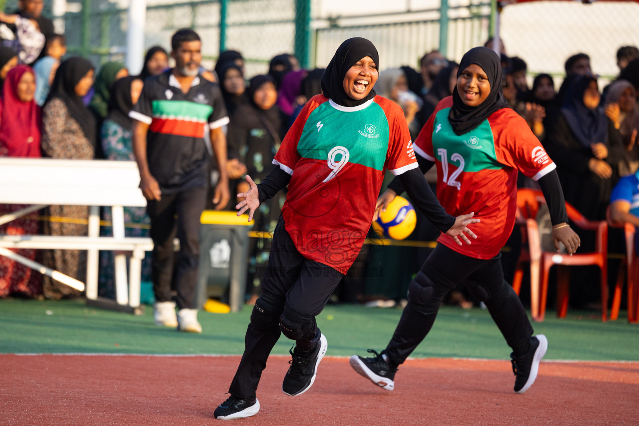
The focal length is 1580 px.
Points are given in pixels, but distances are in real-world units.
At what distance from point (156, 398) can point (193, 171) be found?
19.3 ft

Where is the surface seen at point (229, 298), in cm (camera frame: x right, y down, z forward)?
(-101, 97, 1787)

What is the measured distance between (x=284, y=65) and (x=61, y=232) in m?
5.84

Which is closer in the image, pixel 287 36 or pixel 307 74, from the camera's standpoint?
pixel 307 74

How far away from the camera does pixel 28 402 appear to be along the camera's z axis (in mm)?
8031

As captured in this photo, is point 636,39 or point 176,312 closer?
point 176,312

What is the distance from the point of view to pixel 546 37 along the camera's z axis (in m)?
25.2

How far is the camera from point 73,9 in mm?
28844

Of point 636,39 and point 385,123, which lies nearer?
point 385,123

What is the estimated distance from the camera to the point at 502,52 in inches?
833

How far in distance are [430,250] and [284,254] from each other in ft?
36.8

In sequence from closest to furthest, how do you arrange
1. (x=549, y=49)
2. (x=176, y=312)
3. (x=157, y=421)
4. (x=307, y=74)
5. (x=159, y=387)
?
1. (x=157, y=421)
2. (x=159, y=387)
3. (x=176, y=312)
4. (x=307, y=74)
5. (x=549, y=49)

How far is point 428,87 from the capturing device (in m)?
21.8

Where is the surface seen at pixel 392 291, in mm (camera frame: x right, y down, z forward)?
(917, 995, 19984)

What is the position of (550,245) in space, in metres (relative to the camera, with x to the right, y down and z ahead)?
(2.67, 0.37, 18.34)

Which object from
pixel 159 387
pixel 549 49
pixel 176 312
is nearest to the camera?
pixel 159 387

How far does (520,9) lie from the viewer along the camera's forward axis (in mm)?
25359

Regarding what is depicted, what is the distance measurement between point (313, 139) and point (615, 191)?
1016 centimetres

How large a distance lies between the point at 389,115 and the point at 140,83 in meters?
10.4

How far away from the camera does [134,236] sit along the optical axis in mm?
18547

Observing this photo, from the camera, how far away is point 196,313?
1438cm

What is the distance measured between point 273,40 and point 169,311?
42.5 feet

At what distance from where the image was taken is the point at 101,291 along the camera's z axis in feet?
60.9
